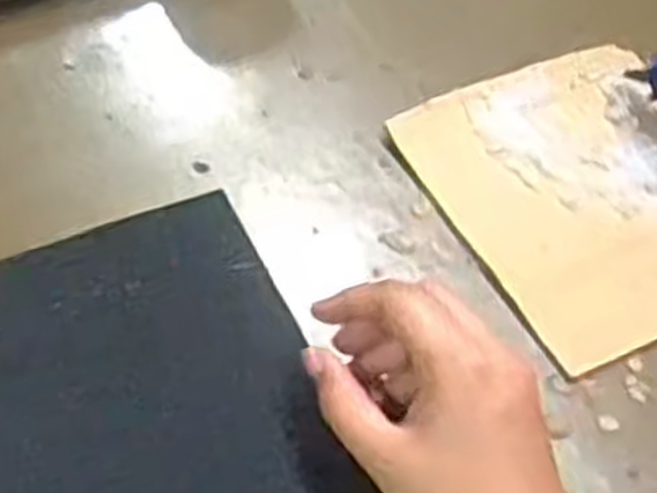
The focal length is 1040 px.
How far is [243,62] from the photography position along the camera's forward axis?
55.8cm

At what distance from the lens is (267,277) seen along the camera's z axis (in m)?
0.485

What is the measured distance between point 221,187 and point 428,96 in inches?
4.97

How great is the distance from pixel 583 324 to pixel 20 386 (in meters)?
0.253

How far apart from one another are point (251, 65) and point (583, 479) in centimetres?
26.2

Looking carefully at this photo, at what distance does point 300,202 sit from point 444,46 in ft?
0.473

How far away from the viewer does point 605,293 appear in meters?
0.500

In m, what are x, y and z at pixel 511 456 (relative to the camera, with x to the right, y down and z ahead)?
(0.062, 0.073, 0.383)

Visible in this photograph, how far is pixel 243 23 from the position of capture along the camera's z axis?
0.575 meters

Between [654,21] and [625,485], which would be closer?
[625,485]

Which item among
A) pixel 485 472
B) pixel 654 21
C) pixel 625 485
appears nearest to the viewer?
pixel 485 472

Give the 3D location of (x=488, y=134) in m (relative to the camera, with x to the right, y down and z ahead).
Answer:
(0.081, -0.058, 0.547)

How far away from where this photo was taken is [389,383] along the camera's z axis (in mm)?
435

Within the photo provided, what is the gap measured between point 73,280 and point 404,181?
170mm

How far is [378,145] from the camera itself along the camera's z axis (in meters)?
0.537

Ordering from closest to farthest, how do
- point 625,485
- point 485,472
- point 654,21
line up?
point 485,472 < point 625,485 < point 654,21

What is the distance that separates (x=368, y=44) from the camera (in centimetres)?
58.3

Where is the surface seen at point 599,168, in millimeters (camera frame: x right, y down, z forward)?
(133, -40, 542)

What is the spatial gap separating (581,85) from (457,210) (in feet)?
0.372

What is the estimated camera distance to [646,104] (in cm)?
55.9

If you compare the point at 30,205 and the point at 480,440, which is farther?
the point at 30,205

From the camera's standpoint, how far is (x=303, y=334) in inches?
18.61

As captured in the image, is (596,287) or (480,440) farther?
(596,287)
